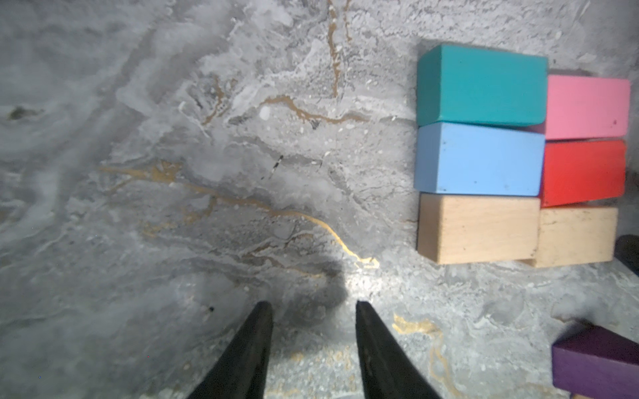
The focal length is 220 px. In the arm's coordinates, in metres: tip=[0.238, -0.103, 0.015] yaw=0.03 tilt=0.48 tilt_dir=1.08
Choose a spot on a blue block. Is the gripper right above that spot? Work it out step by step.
Blue block: at (471, 160)
Spot straight below the gripper: (311, 305)
Offset right in the image ≈ 0.068 m
Offset up in the image ≈ 0.062 m
Image right, in the arm's axes = (cos(yaw), sin(yaw)) = (cos(0.03), sin(0.03)) = (1.000, 0.030)
Image up, in the arm's axes = (-sin(yaw), cos(yaw)) = (-0.030, 1.000)
Move = offset right * image right + offset up * image up = 0.068 * (1.000, 0.030) + 0.062 * (-0.030, 1.000) = (0.066, 0.064) m
Goal = tip + move = (0.238, -0.103) + (0.066, 0.064) = (0.304, -0.039) m
Length of the move = sqrt(0.066^2 + 0.064^2) = 0.092 m
Lined up (within 0.02 m)? 0.092 >= 0.02, so no
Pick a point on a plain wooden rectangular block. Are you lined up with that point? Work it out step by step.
Plain wooden rectangular block: at (471, 227)
Spot straight below the gripper: (311, 305)
Offset right in the image ≈ 0.070 m
Offset up in the image ≈ 0.033 m
Image right, in the arm's axes = (cos(yaw), sin(yaw)) = (cos(0.03), sin(0.03)) = (1.000, 0.030)
Image up, in the arm's axes = (-sin(yaw), cos(yaw)) = (-0.030, 1.000)
Move = offset right * image right + offset up * image up = 0.070 * (1.000, 0.030) + 0.033 * (-0.030, 1.000) = (0.069, 0.035) m
Goal = tip + move = (0.238, -0.103) + (0.069, 0.035) = (0.307, -0.068) m
Length of the move = sqrt(0.069^2 + 0.035^2) = 0.077 m
Lined up (within 0.02 m)? 0.077 >= 0.02, so no
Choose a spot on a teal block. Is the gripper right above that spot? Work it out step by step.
Teal block: at (480, 86)
Spot straight below the gripper: (311, 305)
Offset right in the image ≈ 0.072 m
Offset up in the image ≈ 0.092 m
Image right, in the arm's axes = (cos(yaw), sin(yaw)) = (cos(0.03), sin(0.03)) = (1.000, 0.030)
Image up, in the arm's axes = (-sin(yaw), cos(yaw)) = (-0.030, 1.000)
Move = offset right * image right + offset up * image up = 0.072 * (1.000, 0.030) + 0.092 * (-0.030, 1.000) = (0.069, 0.094) m
Goal = tip + move = (0.238, -0.103) + (0.069, 0.094) = (0.307, -0.009) m
Length of the move = sqrt(0.069^2 + 0.094^2) = 0.117 m
Lined up (within 0.02 m)? 0.117 >= 0.02, so no
